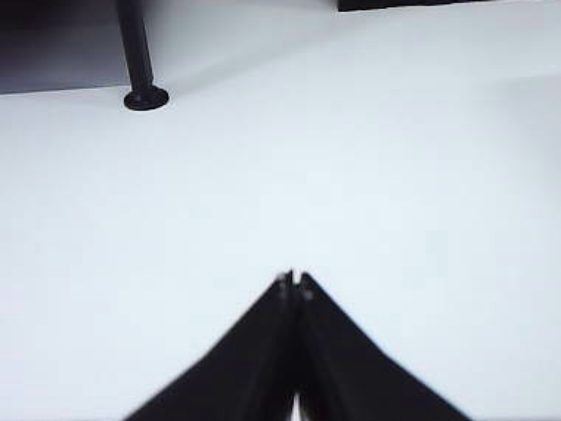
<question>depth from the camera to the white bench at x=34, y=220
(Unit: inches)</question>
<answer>13.2 in.</answer>
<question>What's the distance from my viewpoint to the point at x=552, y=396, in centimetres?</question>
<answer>24.1 cm.</answer>
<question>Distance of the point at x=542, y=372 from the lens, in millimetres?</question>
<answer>249 mm.</answer>
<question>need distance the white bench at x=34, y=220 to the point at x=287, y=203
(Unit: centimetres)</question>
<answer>12.5 cm.</answer>
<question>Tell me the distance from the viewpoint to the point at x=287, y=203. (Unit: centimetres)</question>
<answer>33.8 cm.</answer>
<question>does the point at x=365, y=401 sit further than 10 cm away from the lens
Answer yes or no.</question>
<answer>No.</answer>
